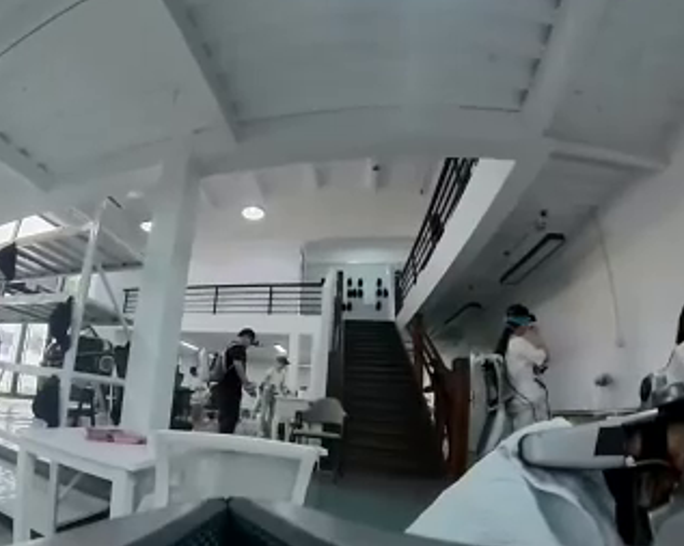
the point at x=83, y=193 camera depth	226 cm.
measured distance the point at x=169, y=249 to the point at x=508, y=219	327 cm.
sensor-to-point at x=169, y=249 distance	186 cm.
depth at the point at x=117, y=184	225 cm.
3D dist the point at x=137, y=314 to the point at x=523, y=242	408 cm.
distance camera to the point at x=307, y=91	210 cm.
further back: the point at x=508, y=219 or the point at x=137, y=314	The point at x=508, y=219.
